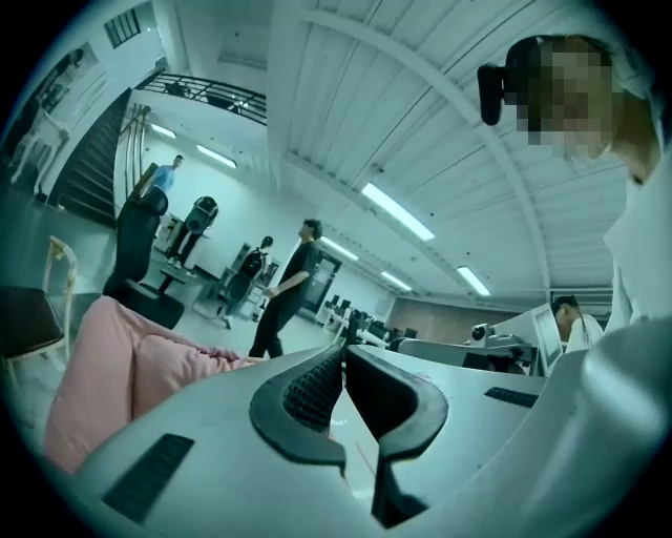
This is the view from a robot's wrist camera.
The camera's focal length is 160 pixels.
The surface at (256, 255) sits 2.43 meters from the camera.
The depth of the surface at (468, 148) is 1.26 meters.
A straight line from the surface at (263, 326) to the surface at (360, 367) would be 1.60 meters long.
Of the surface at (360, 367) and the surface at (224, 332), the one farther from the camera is the surface at (224, 332).
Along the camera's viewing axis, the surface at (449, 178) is 1.76 meters out.
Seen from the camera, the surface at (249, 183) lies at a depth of 2.88 meters.
